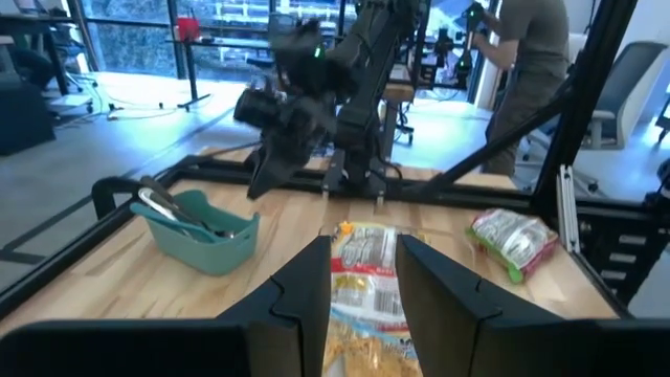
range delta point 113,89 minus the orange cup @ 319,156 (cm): no orange cup visible
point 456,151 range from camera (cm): 313
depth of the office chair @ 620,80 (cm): 223
